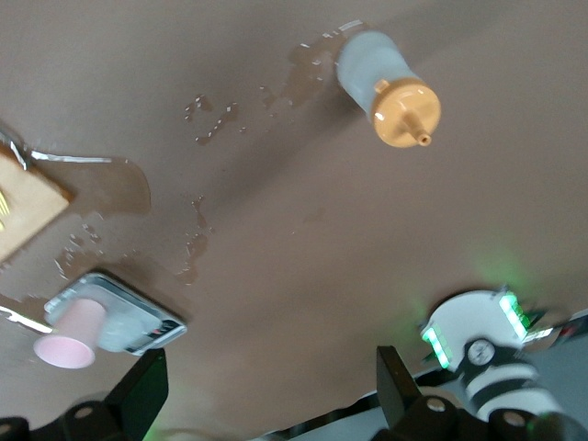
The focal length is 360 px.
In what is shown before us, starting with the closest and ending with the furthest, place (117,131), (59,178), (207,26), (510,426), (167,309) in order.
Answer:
(510,426) → (207,26) → (117,131) → (59,178) → (167,309)

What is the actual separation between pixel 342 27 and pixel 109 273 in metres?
0.515

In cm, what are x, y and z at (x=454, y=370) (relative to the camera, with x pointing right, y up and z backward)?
(28.2, -26.6, -63.0)

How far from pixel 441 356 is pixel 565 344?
380mm

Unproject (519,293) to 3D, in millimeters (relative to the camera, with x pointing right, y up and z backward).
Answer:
(436, -140, -689)

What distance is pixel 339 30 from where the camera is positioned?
0.386 metres

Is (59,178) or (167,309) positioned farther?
(167,309)

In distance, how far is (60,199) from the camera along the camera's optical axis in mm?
481

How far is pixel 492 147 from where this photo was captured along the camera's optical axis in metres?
0.486

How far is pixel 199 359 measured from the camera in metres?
0.772

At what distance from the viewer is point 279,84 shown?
1.372 ft

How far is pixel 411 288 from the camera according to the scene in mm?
662

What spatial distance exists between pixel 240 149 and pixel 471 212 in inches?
14.56

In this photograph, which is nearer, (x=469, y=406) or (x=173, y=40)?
(x=173, y=40)

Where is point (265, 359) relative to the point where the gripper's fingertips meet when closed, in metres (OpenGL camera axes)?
(-0.058, -0.246, -0.623)

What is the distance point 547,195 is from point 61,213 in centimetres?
73.0

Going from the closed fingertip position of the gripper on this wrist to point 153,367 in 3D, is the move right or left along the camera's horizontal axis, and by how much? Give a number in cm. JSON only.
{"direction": "left", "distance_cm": 4.4}

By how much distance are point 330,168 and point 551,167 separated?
0.325m

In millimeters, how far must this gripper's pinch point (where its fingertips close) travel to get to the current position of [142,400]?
58

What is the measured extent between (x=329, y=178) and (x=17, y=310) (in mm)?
612

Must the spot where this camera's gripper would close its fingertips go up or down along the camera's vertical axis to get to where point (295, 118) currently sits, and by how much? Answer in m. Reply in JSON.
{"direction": "up", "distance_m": 0.189}

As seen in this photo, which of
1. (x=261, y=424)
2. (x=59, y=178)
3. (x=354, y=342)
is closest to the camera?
(x=59, y=178)

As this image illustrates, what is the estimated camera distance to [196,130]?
447 millimetres

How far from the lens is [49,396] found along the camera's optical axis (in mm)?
845

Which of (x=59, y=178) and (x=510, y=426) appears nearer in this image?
(x=510, y=426)

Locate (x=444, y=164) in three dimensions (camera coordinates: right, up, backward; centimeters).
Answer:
(20.9, 8.1, -50.0)

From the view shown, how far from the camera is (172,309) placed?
66.0cm
